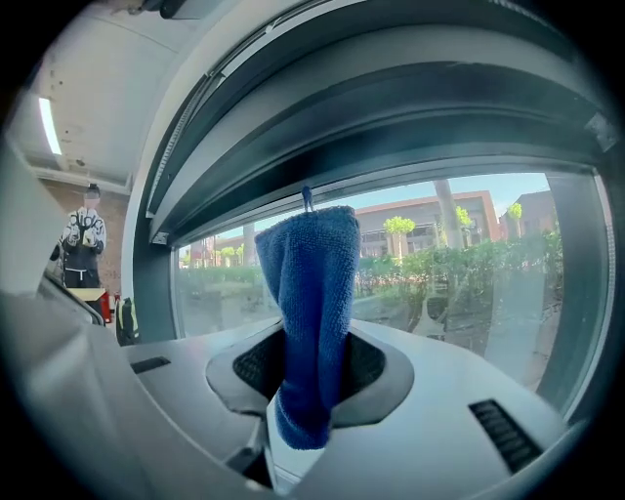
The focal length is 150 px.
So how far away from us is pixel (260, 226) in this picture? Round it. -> Its depth is about 23 centimeters.
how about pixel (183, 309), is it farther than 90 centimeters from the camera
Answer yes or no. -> no
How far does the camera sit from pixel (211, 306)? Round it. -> Roughly 31 centimeters.
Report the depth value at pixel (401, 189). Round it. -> That's 14 centimeters.
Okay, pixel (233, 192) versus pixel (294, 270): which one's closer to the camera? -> Pixel (294, 270) sits closer.
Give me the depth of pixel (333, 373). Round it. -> I'd estimate 6 centimeters.
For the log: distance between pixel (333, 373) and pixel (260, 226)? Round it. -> roughly 21 centimeters
